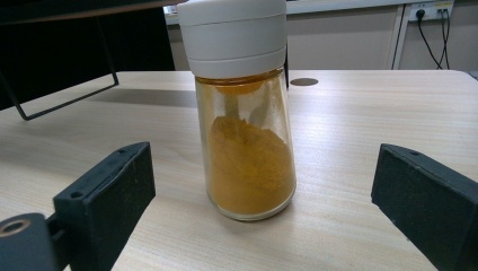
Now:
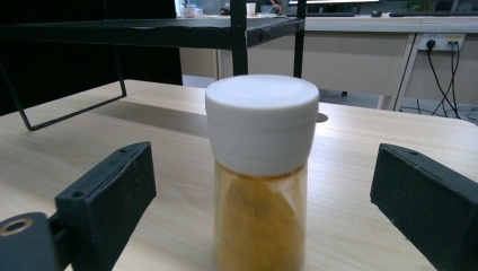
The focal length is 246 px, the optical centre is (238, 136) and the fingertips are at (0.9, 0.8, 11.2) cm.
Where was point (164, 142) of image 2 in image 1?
[157, 116]
